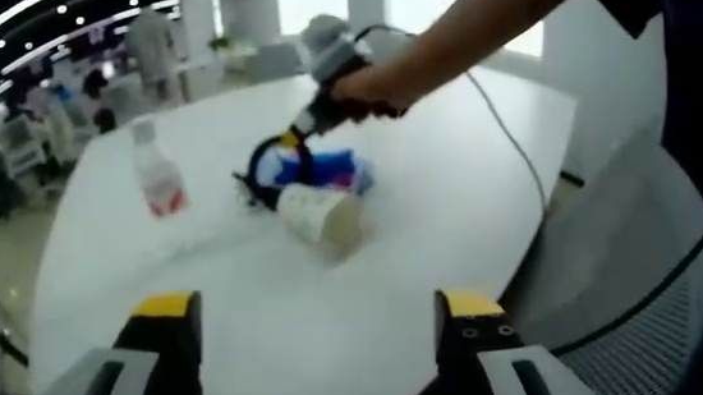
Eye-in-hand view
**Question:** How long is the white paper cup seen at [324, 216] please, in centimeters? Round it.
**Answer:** Roughly 10cm.

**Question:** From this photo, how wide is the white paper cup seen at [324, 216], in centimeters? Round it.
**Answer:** Around 6cm, I'd say.

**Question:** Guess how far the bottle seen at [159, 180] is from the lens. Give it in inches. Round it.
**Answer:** The bottle seen at [159, 180] sits about 11in away.

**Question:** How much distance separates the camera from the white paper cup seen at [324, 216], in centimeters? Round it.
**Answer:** I'd say 28cm.

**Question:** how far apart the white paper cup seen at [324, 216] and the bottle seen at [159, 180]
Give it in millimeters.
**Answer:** That's roughly 186mm.

